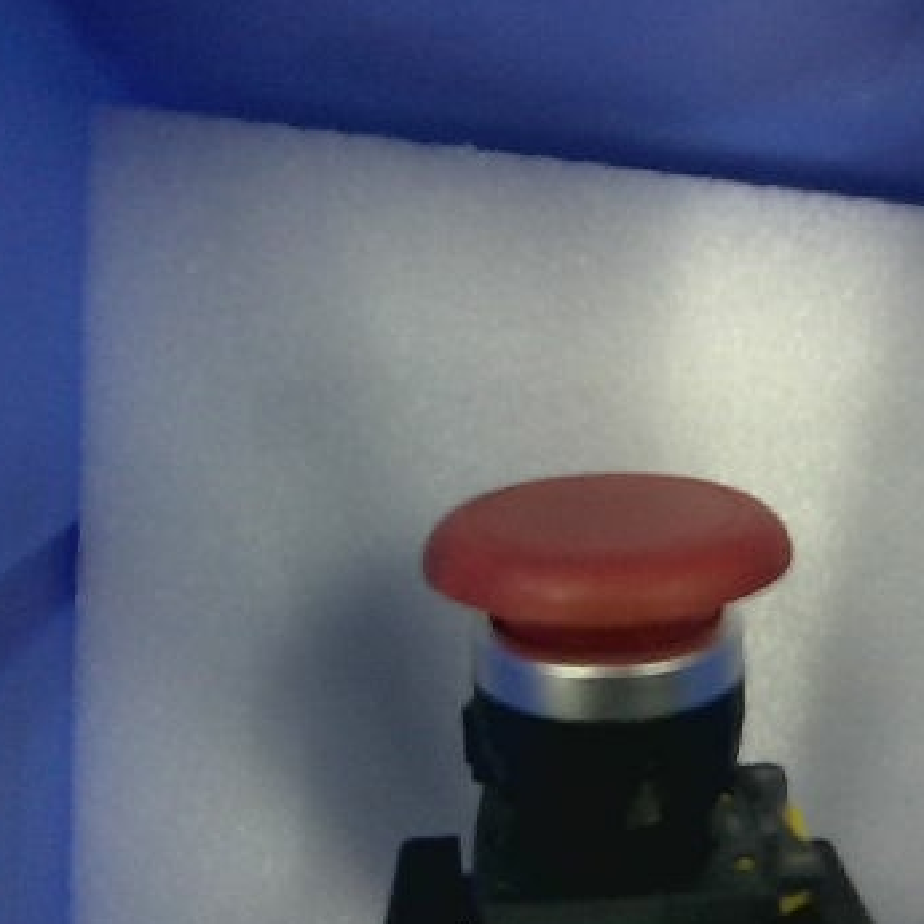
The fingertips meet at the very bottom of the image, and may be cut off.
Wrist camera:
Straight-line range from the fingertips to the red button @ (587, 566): 5.6 centimetres.
